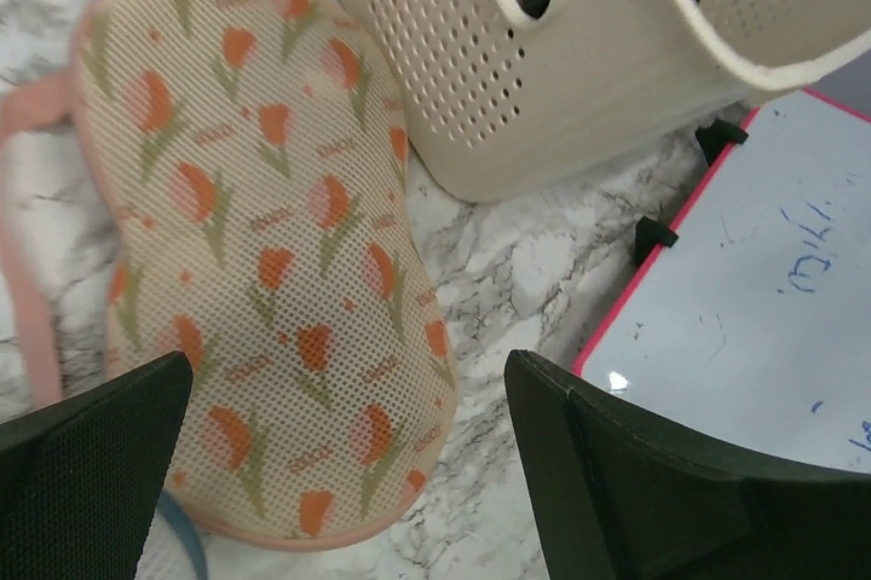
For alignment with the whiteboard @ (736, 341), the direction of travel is right.
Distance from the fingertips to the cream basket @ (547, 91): 7.0 inches.
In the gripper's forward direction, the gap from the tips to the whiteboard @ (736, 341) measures 5.1 inches.
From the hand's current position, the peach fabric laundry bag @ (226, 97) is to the left.
